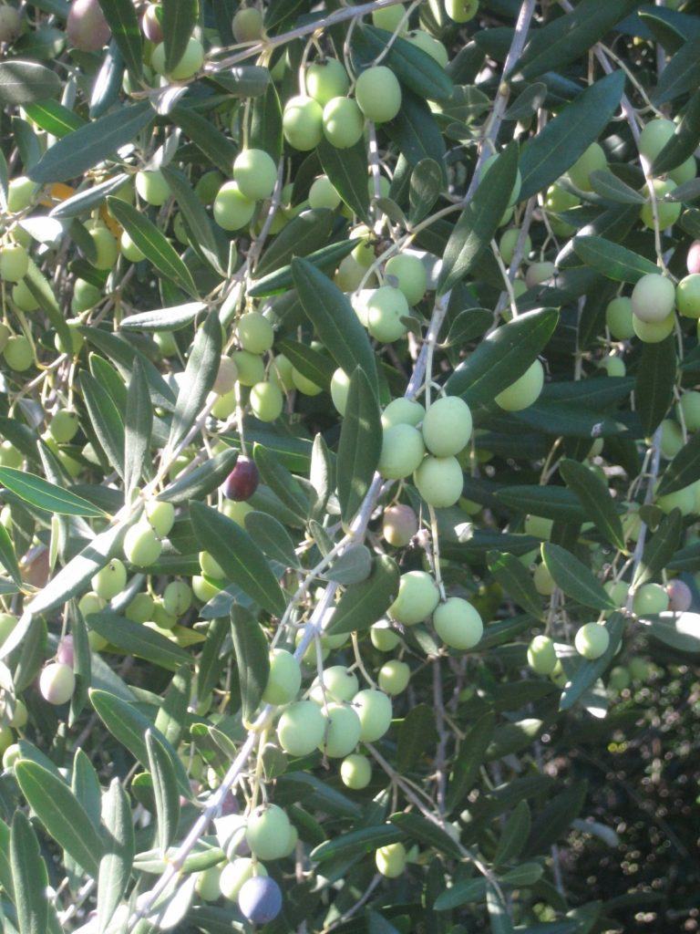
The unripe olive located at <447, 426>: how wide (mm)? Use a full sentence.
The physical width of the unripe olive located at <447, 426> comes out to 16 mm.
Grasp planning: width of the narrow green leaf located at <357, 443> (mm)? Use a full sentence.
The true width of the narrow green leaf located at <357, 443> is 14 mm.
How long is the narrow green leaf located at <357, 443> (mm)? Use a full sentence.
The true length of the narrow green leaf located at <357, 443>, not its pixel size, is 50 mm.
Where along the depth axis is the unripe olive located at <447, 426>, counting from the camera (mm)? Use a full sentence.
The unripe olive located at <447, 426> is at a depth of 516 mm.
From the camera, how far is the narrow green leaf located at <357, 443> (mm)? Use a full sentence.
The range from the camera to the narrow green leaf located at <357, 443> is 523 mm.
